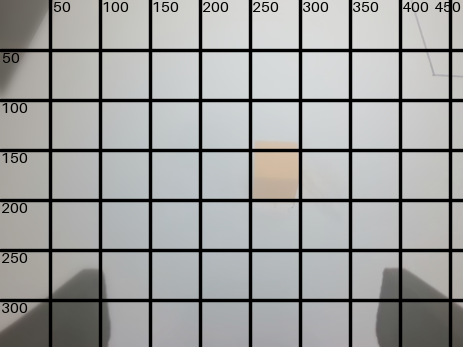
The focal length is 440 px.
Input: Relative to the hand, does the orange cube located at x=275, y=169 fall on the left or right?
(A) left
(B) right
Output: B
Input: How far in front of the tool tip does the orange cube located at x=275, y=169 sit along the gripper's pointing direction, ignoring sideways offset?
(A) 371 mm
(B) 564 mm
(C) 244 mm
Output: C
